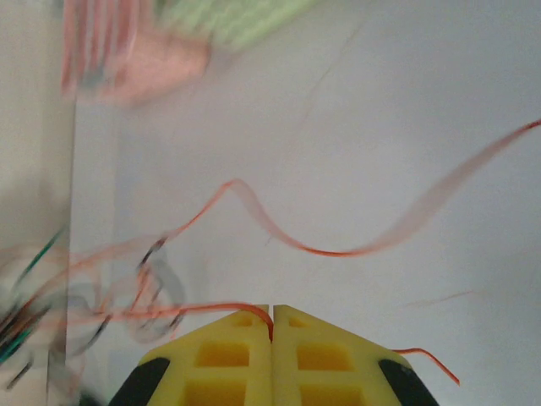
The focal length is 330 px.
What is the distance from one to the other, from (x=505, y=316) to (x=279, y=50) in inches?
9.40

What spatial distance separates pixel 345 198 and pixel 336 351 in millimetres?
162

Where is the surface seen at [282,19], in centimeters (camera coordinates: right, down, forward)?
(1.1, -14.8, 26.7)

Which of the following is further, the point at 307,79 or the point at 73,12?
the point at 73,12

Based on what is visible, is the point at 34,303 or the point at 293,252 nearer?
the point at 293,252

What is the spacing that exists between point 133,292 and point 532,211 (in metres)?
0.422

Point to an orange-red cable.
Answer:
[253,306]

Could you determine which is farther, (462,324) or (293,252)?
(293,252)

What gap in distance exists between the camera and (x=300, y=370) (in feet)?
0.199

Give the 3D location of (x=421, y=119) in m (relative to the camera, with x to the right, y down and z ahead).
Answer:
(0.089, -0.049, 0.192)

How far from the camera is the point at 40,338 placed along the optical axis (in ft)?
2.199

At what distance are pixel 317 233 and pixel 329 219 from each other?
0.56 inches

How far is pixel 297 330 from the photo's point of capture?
0.075 m

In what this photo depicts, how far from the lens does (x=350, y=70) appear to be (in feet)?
0.743

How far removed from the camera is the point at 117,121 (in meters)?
0.495

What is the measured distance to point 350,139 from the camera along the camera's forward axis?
0.734 ft

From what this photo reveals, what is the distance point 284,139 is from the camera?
0.265 metres

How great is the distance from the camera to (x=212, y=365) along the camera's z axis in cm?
7.3
